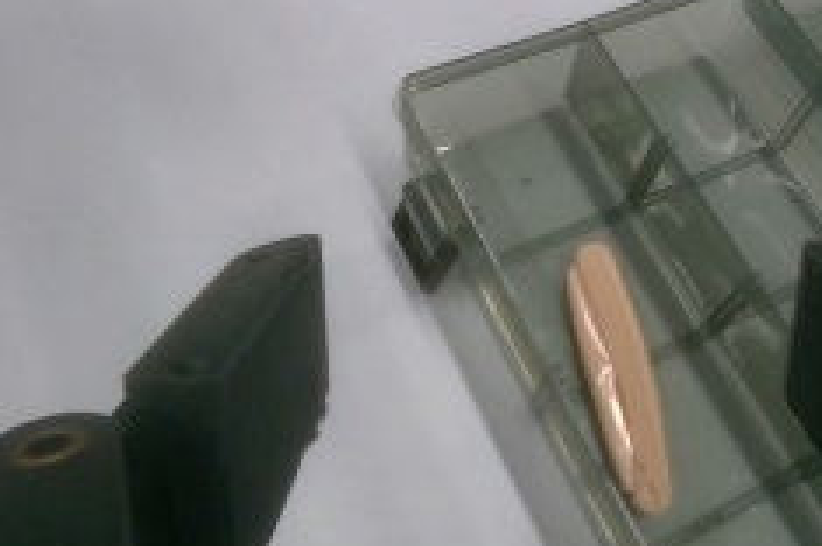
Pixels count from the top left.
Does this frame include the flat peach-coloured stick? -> yep
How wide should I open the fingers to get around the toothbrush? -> not found
